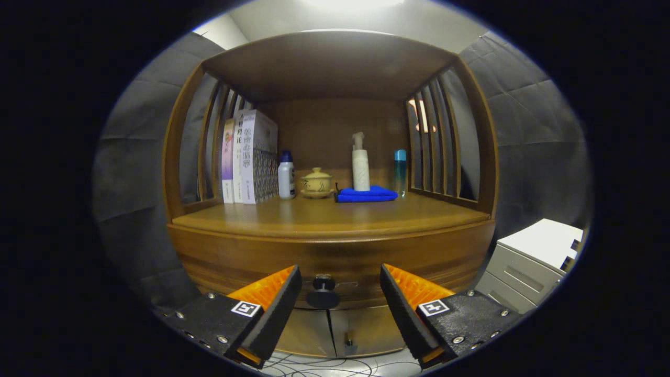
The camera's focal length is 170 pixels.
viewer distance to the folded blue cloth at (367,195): 37 cm.
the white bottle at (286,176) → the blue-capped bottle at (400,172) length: 30 cm.
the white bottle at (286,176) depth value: 40 cm.
